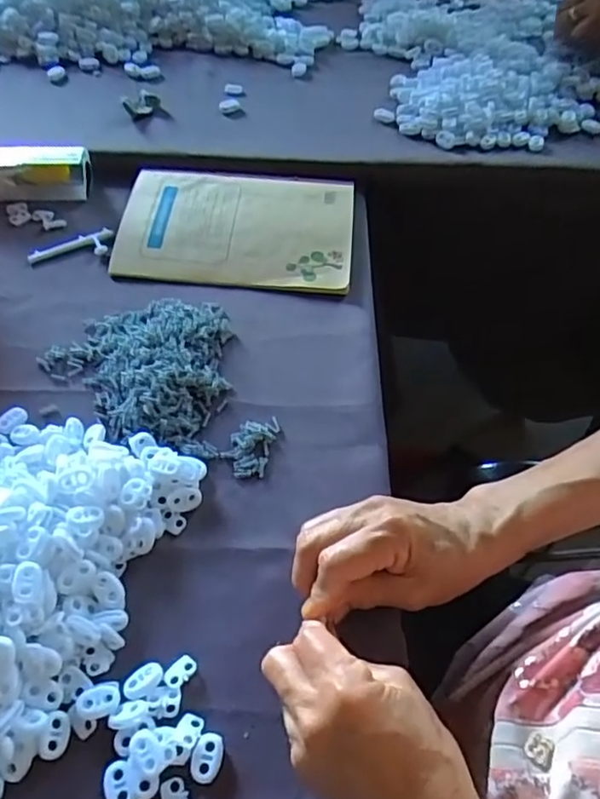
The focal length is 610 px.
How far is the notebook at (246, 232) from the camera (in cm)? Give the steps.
Opposite edges: (120, 223), (353, 240)
True size ≈ 21.2 cm
Size in pixels = √((353 - 120)² + (240 - 223)²) = 234 px
Distance from the camera = focal length · true size / size in pixels = 610 · 21.2 / 234 = 55.3 cm
